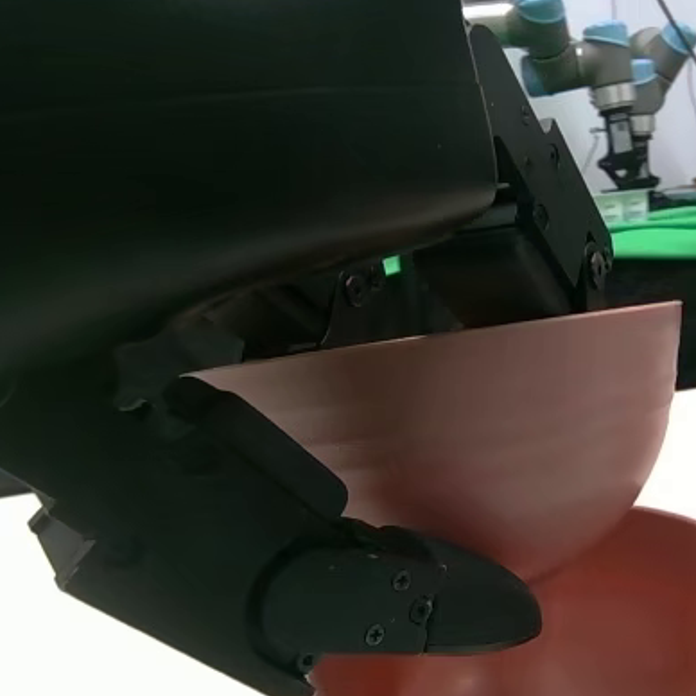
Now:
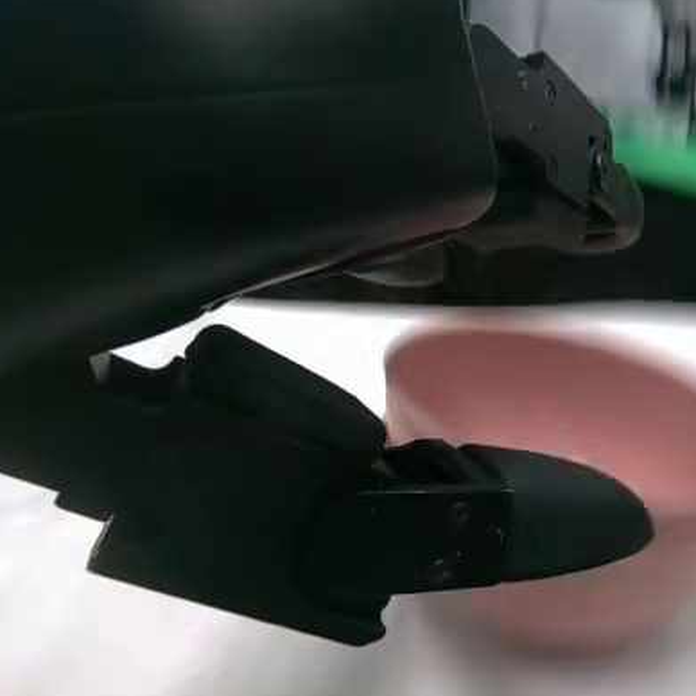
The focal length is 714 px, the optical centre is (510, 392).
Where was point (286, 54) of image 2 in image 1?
on the gripper
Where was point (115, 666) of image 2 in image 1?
out of view
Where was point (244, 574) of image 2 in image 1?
on the gripper
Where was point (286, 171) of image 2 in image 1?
on the gripper
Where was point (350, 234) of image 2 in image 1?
on the gripper
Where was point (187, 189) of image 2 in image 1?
on the gripper
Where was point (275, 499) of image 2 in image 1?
on the gripper
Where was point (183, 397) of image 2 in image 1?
on the gripper
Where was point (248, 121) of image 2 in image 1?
on the gripper
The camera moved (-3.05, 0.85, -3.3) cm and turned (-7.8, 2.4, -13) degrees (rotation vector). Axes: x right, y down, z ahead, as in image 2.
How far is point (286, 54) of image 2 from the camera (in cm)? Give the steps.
Same point in image 1: it moves with the camera, so can't triangulate
Estimated depth ≈ 6.7 cm
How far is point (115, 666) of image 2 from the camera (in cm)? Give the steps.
Same point in image 1: out of view, so can't triangulate
Estimated depth ≈ 19.7 cm
